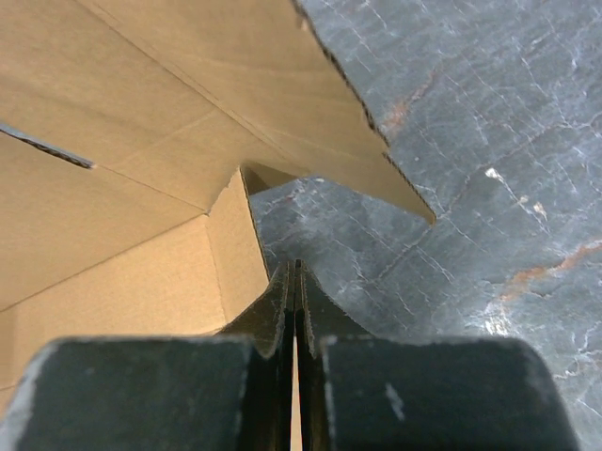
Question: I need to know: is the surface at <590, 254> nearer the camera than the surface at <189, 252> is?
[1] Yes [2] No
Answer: 1

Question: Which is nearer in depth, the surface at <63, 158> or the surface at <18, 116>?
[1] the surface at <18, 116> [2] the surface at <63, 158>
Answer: 1

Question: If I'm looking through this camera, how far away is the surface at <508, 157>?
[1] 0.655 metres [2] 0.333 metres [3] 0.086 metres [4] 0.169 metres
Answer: 4

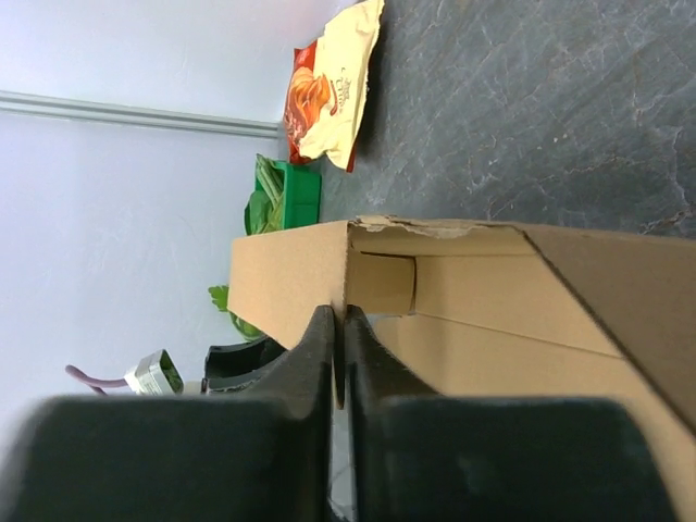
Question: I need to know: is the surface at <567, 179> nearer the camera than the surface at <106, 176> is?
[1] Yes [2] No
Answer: 1

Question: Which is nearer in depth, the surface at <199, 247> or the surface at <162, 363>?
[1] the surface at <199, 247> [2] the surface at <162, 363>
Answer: 2

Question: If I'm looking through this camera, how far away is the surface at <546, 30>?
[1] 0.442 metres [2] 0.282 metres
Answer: 2

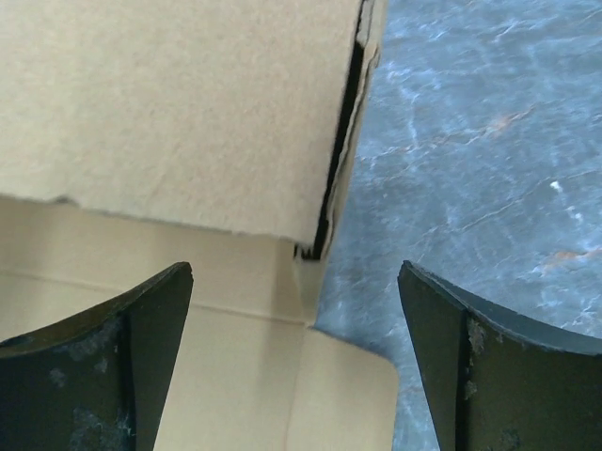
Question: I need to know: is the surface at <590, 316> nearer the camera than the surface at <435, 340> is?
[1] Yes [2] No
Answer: 2

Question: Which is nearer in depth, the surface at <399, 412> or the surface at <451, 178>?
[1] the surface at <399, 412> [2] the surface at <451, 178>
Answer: 1

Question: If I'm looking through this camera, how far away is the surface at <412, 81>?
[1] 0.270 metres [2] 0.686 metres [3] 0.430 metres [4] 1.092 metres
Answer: 1

